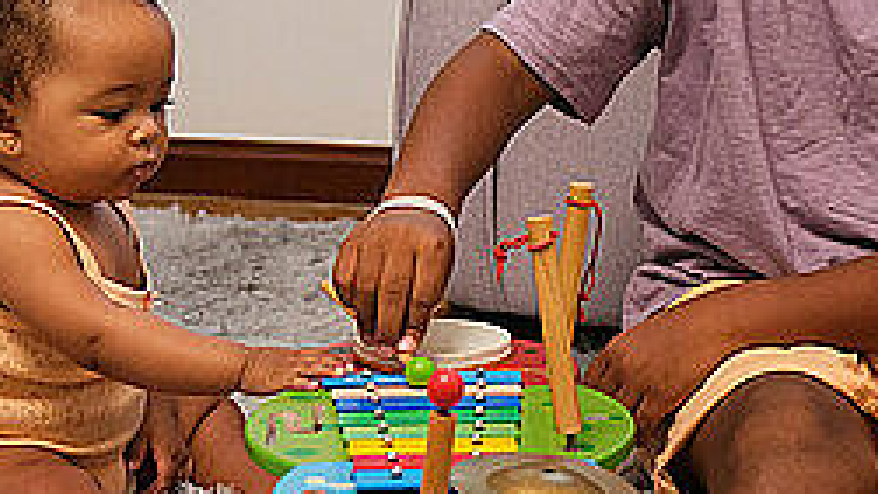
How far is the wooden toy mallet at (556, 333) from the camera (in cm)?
113.7
